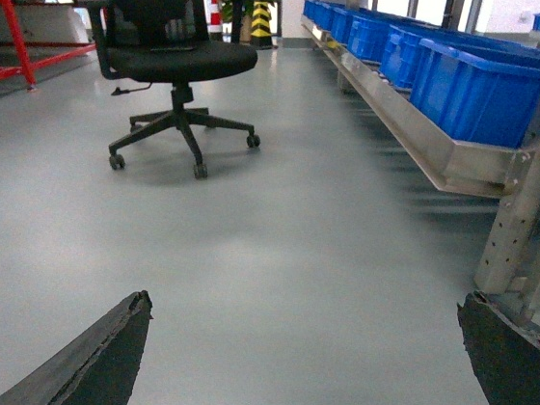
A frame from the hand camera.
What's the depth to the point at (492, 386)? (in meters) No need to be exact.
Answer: 0.09 m
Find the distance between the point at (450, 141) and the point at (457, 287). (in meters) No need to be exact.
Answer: 0.39 m
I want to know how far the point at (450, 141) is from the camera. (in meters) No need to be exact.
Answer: 0.78 m
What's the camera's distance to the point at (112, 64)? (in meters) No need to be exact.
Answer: 1.39 m
